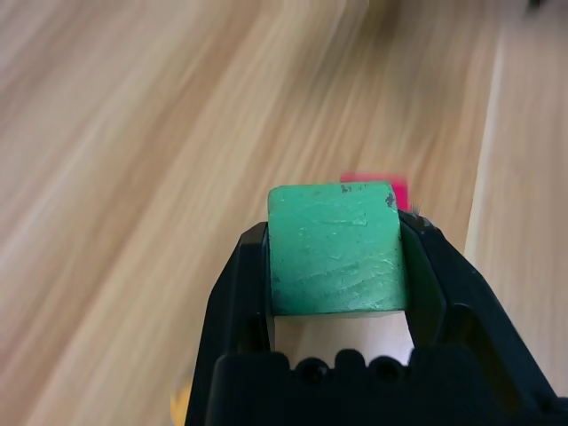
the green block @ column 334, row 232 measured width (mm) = 39
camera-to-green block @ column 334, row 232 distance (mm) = 106
